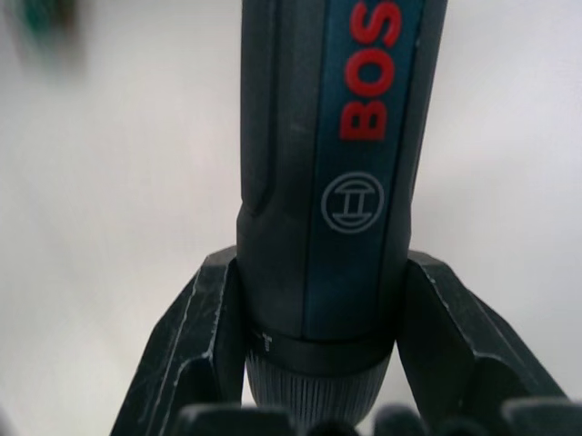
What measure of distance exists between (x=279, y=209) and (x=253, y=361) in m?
0.039

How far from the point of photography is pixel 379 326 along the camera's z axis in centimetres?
7.6

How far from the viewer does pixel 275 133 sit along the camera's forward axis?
0.062 metres

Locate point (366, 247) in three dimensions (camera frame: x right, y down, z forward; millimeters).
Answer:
(14, 6, 66)

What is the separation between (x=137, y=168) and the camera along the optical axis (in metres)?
0.150

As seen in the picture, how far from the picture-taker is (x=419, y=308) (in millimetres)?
73

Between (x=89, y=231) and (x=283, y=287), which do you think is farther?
(x=89, y=231)

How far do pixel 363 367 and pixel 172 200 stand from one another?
0.352 ft

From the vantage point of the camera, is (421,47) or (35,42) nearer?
(421,47)

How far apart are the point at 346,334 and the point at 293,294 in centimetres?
1.4

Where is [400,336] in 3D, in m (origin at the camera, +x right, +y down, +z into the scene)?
(0.025, 0.029, 0.084)

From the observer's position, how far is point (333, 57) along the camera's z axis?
57mm

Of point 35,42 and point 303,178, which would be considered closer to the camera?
point 303,178

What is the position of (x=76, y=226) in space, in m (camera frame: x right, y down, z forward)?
(-0.089, 0.005, 0.147)

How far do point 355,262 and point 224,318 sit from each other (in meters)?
0.026

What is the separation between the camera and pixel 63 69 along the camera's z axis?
0.143m

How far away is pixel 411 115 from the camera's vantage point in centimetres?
6.2

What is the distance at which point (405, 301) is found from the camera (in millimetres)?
80

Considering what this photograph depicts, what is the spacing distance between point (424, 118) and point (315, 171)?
0.023 metres

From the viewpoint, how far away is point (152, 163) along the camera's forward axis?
15.0cm
